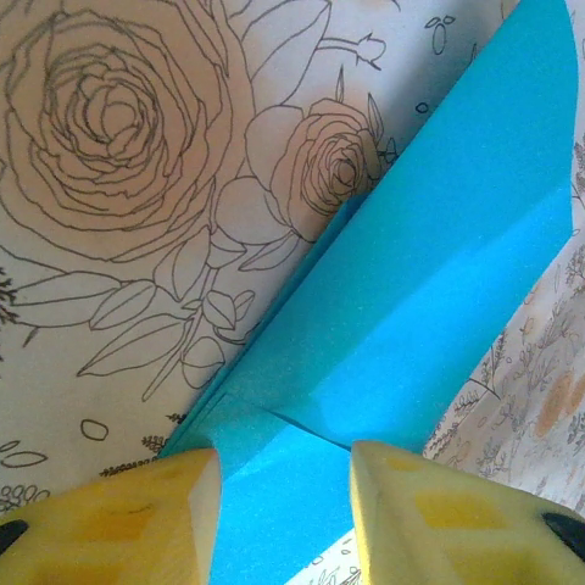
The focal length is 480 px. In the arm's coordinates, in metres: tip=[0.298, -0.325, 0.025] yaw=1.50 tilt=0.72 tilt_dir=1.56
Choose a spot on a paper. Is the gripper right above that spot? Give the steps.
Paper: pixel (429, 280)
Spot straight below the gripper: (260, 449)
Gap right in the image ≈ 0.050 m
Gap up in the image ≈ 0.025 m
Image right, in the arm's axes = (cos(yaw), sin(yaw)) = (cos(1.50), sin(1.50)) = (0.071, 0.997)
Image up, in the arm's axes = (-sin(yaw), cos(yaw)) = (-0.997, 0.071)
Move = gap right * image right + gap up * image up = 0.050 * (0.071, 0.997) + 0.025 * (-0.997, 0.071) = (-0.021, 0.052) m
Goal = tip + move = (0.298, -0.325) + (-0.021, 0.052) = (0.277, -0.273) m
Length of the move = sqrt((-0.021)^2 + 0.052^2) = 0.056 m
Lined up (within 0.02 m)? 0.056 >= 0.02, so no
